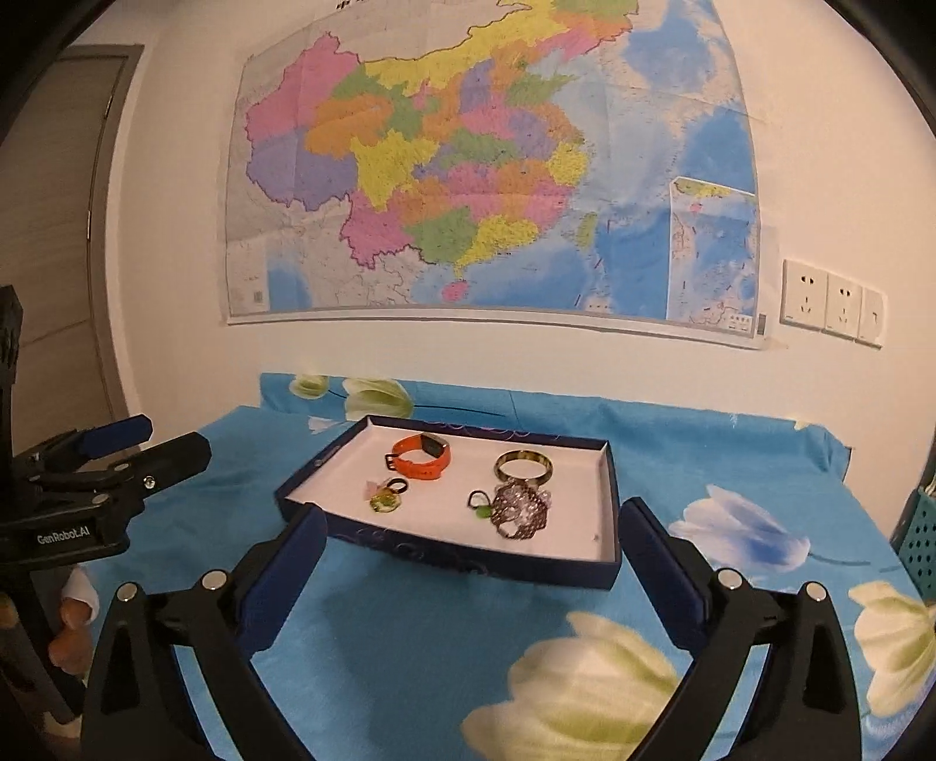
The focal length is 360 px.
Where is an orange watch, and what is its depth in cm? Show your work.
Pixel: (424, 471)
Endpoints: (385, 456), (450, 456)
Apparent span = 450 - 385 = 65 px
Physical span ≈ 7.0 cm
Distance = focal length × physical span / apparent span = 360 × 7.0 / 65 = 38.8 cm
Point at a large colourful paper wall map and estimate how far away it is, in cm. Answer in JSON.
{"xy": [560, 157], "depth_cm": 35.5}
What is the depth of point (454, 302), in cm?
46.8
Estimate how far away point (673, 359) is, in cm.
40.9
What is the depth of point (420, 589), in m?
0.236
